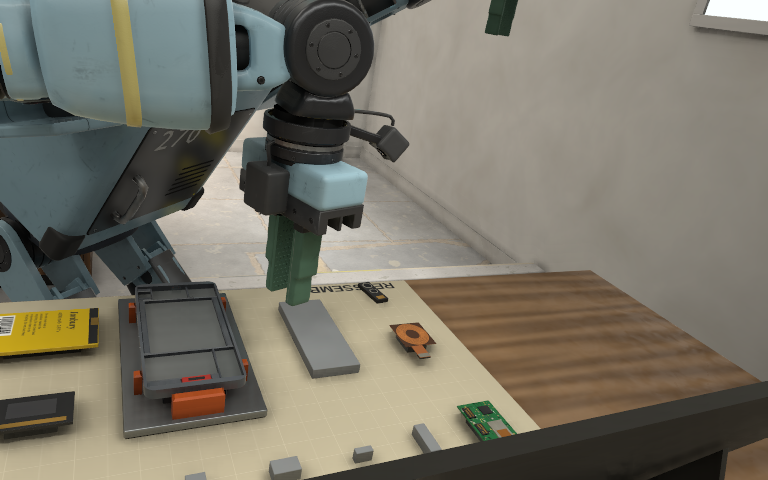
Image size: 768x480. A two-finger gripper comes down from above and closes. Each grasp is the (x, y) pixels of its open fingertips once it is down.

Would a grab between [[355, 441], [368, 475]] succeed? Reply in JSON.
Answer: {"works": true}

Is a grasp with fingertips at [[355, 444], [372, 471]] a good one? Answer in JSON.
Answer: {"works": true}

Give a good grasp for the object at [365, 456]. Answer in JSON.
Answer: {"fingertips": [[354, 444], [370, 471]]}

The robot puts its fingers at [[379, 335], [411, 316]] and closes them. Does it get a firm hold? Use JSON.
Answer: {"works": false, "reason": "slips"}

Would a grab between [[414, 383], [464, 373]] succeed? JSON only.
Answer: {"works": false, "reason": "misses"}

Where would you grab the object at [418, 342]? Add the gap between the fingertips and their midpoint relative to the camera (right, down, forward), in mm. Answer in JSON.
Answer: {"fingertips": [[390, 350], [439, 344]], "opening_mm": 57, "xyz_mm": [32, 110, 573]}

